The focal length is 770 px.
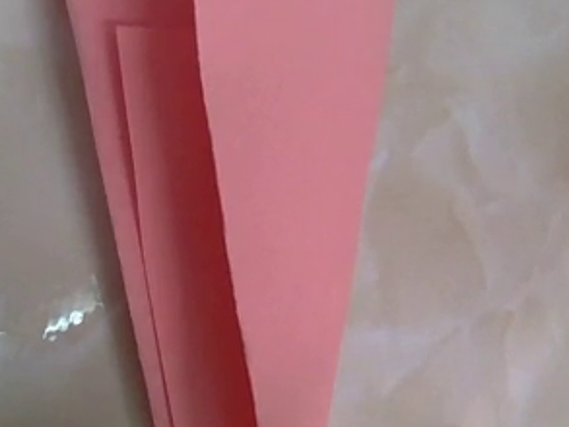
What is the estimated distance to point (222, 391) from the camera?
0.091 meters

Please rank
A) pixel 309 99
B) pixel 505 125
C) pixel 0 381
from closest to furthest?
pixel 0 381
pixel 309 99
pixel 505 125

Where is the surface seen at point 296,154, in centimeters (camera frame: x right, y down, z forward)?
(0.2, -0.8, 10.4)

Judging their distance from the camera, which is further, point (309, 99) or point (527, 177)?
point (527, 177)

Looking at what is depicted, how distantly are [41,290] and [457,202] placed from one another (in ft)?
0.221

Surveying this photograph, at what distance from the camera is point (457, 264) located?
0.120 meters

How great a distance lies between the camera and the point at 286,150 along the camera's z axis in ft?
0.338

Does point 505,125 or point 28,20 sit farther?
point 505,125

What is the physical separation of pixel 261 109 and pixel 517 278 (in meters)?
0.055

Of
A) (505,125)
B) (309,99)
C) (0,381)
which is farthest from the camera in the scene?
(505,125)

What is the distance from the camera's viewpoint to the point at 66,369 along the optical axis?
83 mm

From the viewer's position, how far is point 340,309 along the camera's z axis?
0.104m

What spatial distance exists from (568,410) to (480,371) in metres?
0.023

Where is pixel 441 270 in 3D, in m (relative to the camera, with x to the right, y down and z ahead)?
(0.024, 0.009, 0.118)

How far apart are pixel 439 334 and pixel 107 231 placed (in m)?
0.054

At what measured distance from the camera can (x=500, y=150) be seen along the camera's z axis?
130 mm

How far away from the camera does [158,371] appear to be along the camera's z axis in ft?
0.289

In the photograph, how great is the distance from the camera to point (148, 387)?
0.285 ft

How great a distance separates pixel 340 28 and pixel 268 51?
0.048ft

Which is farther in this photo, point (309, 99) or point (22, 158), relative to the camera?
point (309, 99)

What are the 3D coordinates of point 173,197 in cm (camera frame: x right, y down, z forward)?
(-1.3, -0.2, 9.2)

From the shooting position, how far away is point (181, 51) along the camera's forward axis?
3.76 inches
